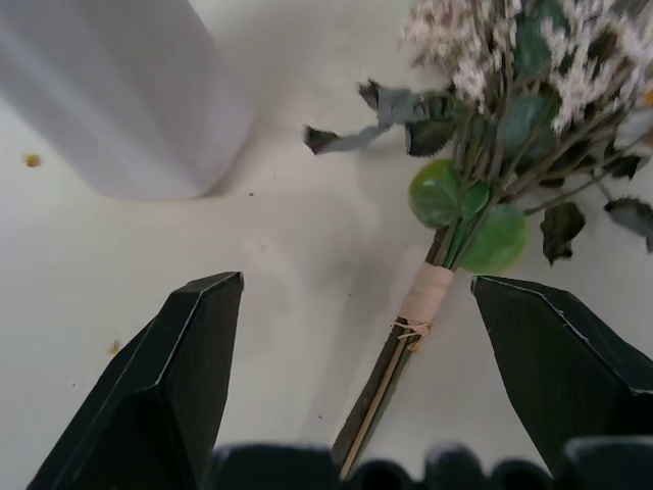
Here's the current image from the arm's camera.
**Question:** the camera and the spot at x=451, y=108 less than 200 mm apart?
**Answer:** Yes

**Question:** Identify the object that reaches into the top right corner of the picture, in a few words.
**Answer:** A bouquet of dried-looking flowers

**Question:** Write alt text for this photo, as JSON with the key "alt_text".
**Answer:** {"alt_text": "A bunch of dried flowers and leaves with taped stems lies on a pale surface between two black gripper jaws, with a whitish object at the upper left."}

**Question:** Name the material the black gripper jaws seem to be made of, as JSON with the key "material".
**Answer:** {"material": "plastic"}

